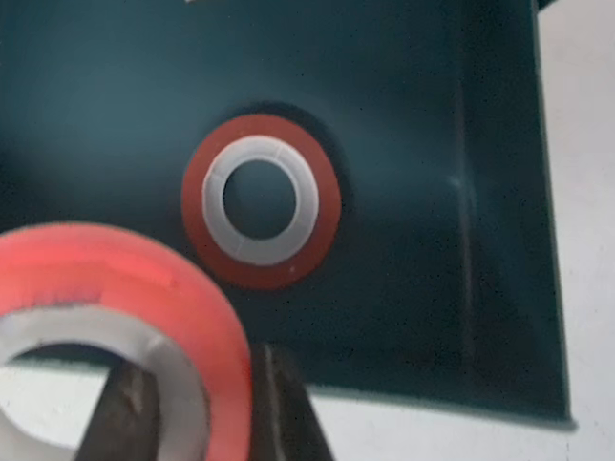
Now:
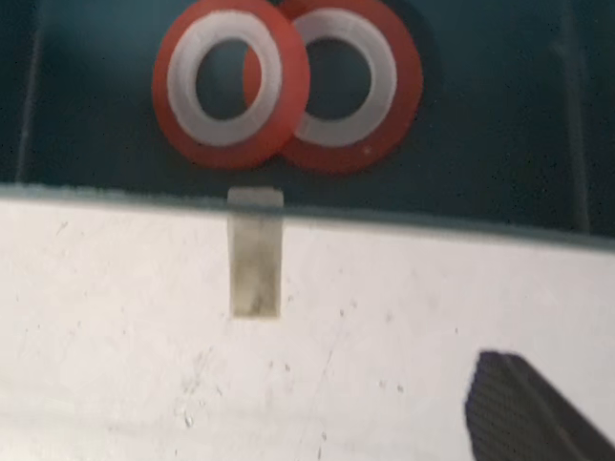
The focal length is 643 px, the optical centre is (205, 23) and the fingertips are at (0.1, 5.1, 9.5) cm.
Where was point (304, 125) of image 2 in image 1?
[236, 244]
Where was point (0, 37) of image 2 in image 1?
out of view
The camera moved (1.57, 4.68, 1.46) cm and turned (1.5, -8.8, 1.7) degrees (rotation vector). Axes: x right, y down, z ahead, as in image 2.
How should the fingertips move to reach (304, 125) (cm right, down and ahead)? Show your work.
Match in image 1: (236, 244)
Lens distortion: small
Corrected for the turn = (236, 244) rotated by (-1.5, 8.8, -1.7) degrees = (344, 265)
Parallax in y = 265 − 125 = 140 px
Pixels from centre = 265 − 23 = 242 px
Depth = (focal length × move down − pixels from centre × move ahead) ÷ parallax = (643 × 4.68 − 242 × 1.46) ÷ 140 = (3009.24 − 353.32) ÷ 140 = 2655.92 ÷ 140 = 19.0 cm
Right of the camera ≈ 2.9 cm
Down from the camera ≈ 2.8 cm
From the fingertips = (right, down, depth) − fingertips = (2.9, 2.8, 19.0) − (0.1, 5.1, 9.5) = (2.8, -2.3, 9.5) cm
Is that point where the fingertips would close? no
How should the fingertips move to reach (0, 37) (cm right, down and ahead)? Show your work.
Match in image 1: out of view, so can't triangulate
Depth ≈ 21.4 cm
Right of the camera = (x − centre x) × depth ÷ focal length = (0 − 205) × 21.4 ÷ 643 = -6.8 cm
Down from the camera = (y − centre y) × depth ÷ focal length = (37 − 23) × 21.4 ÷ 643 = 0.5 cm
From the fingertips = (right, down, depth) − fingertips = (-6.8, 0.5, 21.4) − (0.1, 5.1, 9.5) = (-6.9, -4.6, 11.9) cm
Is that point where the fingertips would close? no
